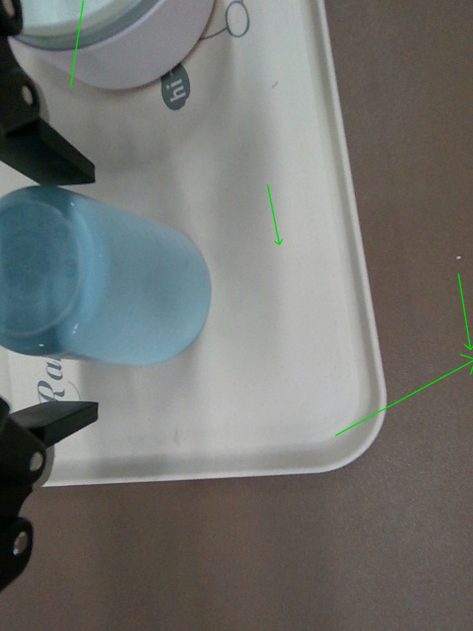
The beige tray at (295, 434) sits 0.180m from the camera.
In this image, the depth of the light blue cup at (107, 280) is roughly 0.116m.
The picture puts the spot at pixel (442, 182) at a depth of 0.169m.
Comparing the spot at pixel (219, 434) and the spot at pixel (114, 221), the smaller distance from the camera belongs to the spot at pixel (114, 221).
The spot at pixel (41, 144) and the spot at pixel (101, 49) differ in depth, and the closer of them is the spot at pixel (41, 144).
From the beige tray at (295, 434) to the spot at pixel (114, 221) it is 0.123m.
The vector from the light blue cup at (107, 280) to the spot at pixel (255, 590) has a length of 0.168m.
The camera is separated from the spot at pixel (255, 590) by 0.186m.
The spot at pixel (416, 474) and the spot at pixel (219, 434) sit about 0.092m from each other.
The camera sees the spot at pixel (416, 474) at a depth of 0.169m.
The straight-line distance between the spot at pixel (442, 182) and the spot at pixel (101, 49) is 0.159m.
